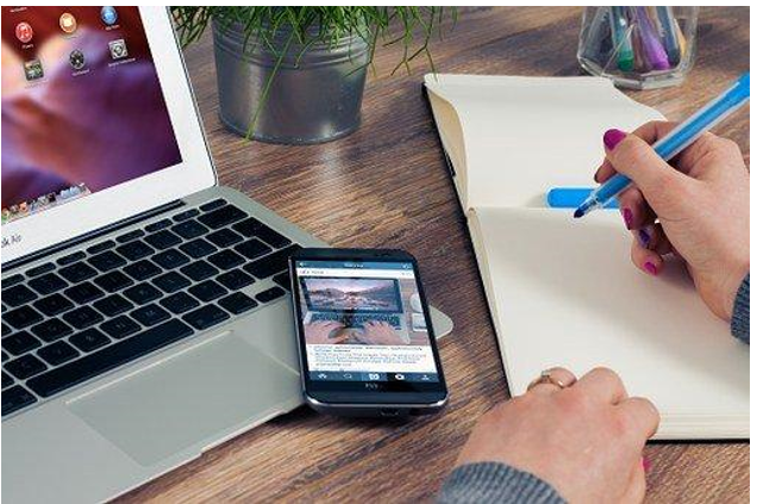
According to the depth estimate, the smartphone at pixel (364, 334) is 1.2 m from the camera.
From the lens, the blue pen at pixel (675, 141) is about 1.3 m away.
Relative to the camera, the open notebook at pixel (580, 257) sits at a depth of 1.3 m.
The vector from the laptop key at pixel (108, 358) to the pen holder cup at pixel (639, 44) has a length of 0.6 m.
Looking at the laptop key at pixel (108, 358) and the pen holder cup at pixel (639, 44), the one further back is the pen holder cup.
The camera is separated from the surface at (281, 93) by 1.4 m.
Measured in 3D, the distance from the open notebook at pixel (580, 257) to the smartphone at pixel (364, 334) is 0.2 m.
